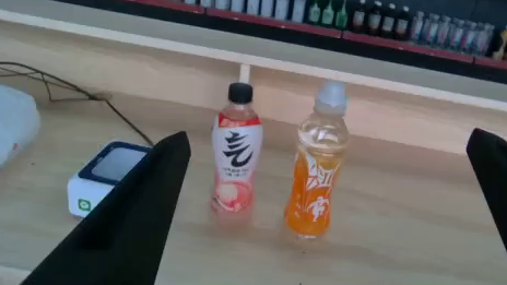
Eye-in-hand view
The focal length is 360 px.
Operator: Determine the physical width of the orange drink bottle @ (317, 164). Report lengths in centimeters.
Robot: 5.4 centimeters, roughly.
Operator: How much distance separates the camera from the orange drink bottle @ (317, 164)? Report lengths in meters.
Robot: Estimated at 0.415 meters.
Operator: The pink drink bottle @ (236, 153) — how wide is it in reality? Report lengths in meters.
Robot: Around 0.055 meters, I'd say.
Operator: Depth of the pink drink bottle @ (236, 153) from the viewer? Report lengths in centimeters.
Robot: About 40.9 centimeters.
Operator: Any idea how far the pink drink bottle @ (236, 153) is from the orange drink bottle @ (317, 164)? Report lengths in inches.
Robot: It's about 3.7 inches.
